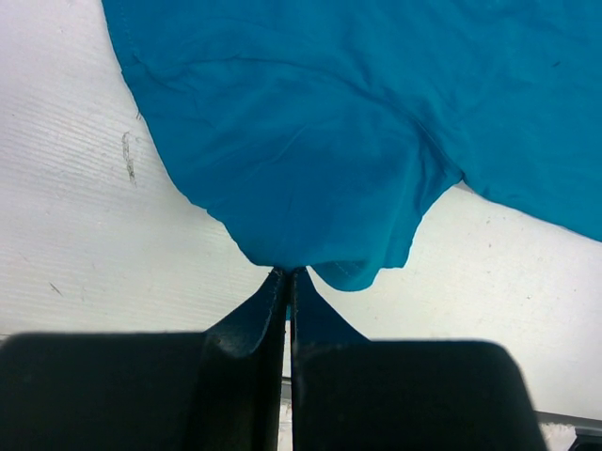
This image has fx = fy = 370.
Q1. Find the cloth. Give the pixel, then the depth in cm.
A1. (310, 141), 20.9 cm

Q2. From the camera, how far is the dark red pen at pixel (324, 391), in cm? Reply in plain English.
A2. No dark red pen in view, so I can't say.

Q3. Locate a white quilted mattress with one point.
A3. I don't see the white quilted mattress anywhere in the frame.

